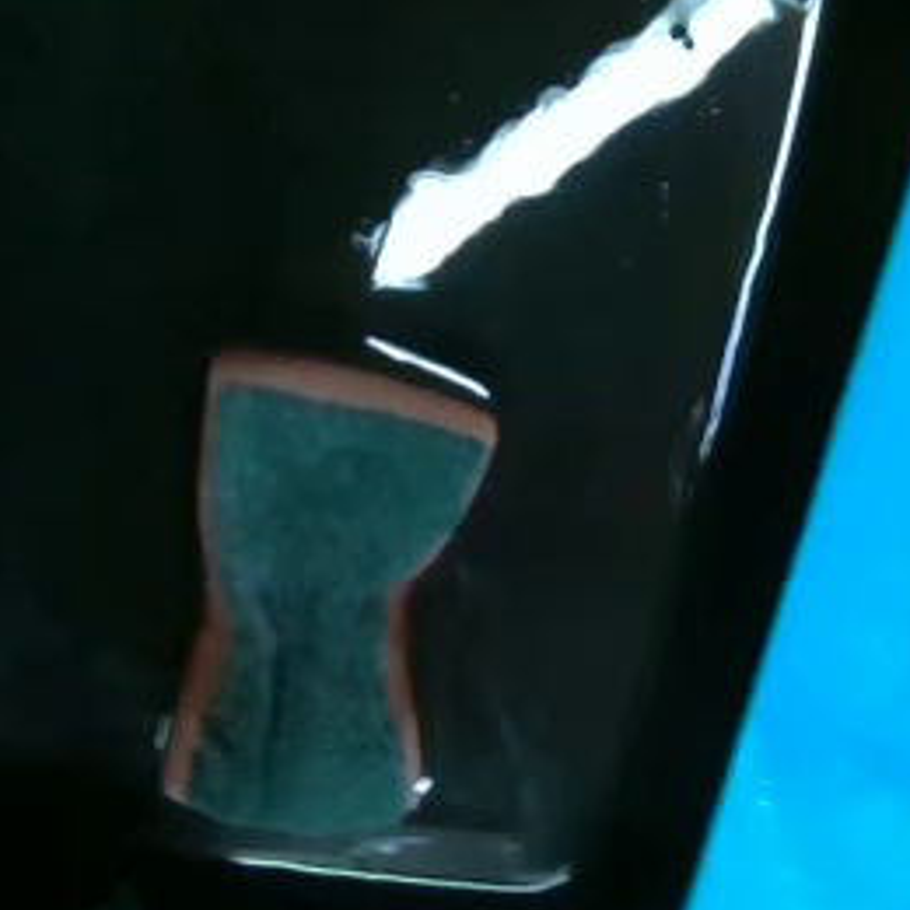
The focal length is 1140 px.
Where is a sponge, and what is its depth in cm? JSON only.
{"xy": [344, 453], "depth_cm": 21.5}
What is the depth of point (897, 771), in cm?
29.7
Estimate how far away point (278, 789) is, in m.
0.232
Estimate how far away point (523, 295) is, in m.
0.238
